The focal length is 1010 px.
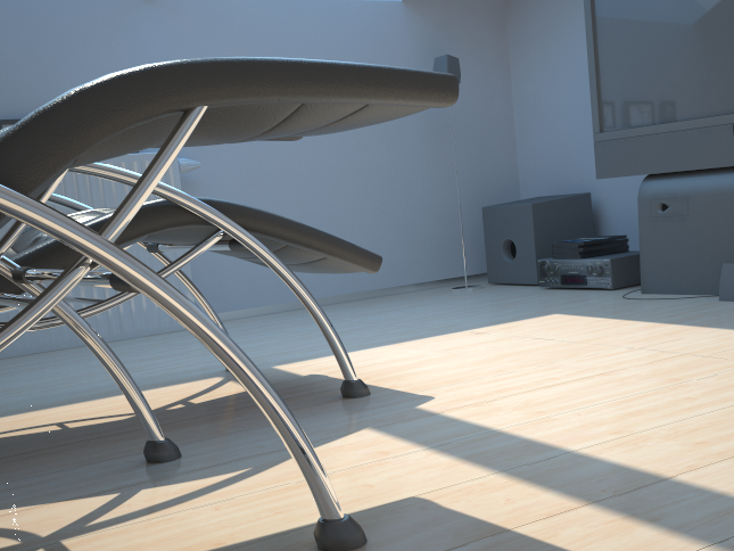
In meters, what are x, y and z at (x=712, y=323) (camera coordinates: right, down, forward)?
(1.11, 0.16, 3.21)

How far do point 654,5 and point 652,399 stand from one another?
236cm

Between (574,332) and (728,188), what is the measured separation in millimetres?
1023

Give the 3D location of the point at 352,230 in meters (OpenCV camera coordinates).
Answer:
(-0.07, -0.23, 5.15)

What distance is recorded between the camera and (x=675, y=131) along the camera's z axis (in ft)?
13.3

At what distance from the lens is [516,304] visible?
4.29m

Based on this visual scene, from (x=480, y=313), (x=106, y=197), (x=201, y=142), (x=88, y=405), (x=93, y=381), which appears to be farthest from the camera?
(x=106, y=197)

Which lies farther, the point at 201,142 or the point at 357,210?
the point at 357,210

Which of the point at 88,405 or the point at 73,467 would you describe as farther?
the point at 88,405

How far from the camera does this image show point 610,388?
2.37m

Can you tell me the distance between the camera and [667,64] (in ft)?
13.3

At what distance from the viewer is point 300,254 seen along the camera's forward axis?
2.72m

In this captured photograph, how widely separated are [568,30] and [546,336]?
97.1 inches

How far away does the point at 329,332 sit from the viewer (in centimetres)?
255

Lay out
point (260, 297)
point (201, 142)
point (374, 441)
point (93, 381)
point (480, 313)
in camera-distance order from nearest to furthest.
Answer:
point (201, 142) → point (374, 441) → point (93, 381) → point (480, 313) → point (260, 297)

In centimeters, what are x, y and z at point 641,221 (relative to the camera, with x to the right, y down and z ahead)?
(114, -22, 419)

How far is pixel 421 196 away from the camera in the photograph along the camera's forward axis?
5367 mm

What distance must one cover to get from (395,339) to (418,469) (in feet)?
5.73

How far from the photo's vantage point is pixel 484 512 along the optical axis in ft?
5.08

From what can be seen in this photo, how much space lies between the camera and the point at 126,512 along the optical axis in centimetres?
175

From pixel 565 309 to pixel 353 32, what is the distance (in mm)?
1983

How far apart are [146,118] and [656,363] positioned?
171 centimetres

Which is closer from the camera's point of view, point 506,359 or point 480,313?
point 506,359
